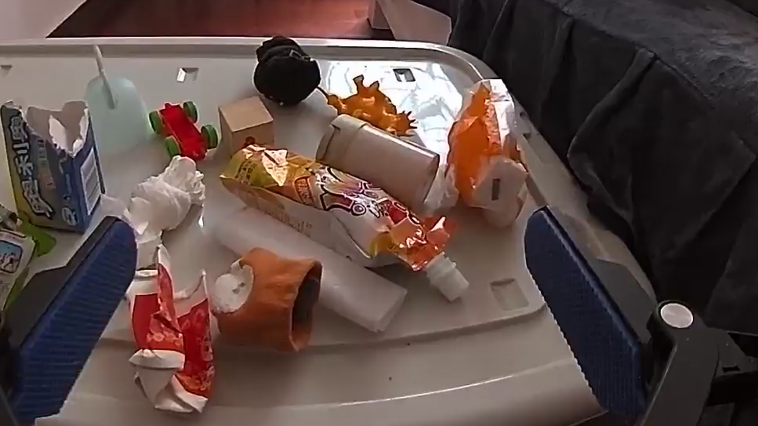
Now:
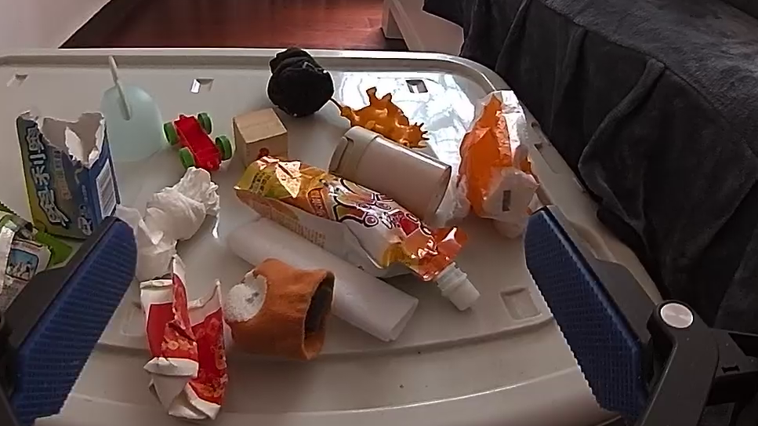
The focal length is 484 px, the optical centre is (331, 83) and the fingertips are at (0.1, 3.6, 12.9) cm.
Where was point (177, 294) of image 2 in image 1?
[162, 285]
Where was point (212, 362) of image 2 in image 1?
[198, 354]
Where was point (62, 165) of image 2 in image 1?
[46, 155]
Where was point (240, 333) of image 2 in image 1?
[226, 324]
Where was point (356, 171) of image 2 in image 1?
[343, 159]
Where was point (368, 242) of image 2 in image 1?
[356, 231]
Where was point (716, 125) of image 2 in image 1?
[705, 116]
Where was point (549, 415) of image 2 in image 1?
[540, 408]
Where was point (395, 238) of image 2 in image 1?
[383, 227]
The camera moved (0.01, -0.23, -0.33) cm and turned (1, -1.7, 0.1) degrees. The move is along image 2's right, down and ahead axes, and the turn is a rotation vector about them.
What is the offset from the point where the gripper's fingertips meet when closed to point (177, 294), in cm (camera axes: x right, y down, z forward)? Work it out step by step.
In image 1: (162, 285)
Lens distortion: too large to triangulate
Estimated depth ≈ 20.9 cm
Right of the camera ≈ -7.4 cm
Down from the camera ≈ 10.2 cm
From the fingertips = (right, down, depth) − fingertips = (-7.4, 10.2, 20.9) − (0.1, 3.6, 12.9) = (-7.5, 6.6, 8.0) cm
Would closing now pinch that exact spot? no
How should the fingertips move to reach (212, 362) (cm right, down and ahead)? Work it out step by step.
In image 1: (198, 354)
Lens distortion: too large to triangulate
Estimated depth ≈ 19.4 cm
Right of the camera ≈ -5.6 cm
Down from the camera ≈ 13.0 cm
From the fingertips = (right, down, depth) − fingertips = (-5.6, 13.0, 19.4) − (0.1, 3.6, 12.9) = (-5.7, 9.4, 6.5) cm
Would closing now pinch that exact spot? no
